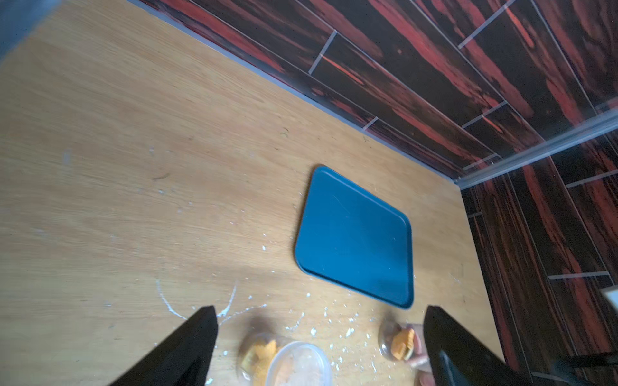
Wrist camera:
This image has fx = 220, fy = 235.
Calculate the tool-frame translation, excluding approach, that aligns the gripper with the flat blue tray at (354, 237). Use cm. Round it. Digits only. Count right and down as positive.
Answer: (+8, +20)
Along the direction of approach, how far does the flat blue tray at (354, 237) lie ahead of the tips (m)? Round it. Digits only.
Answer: 0.32
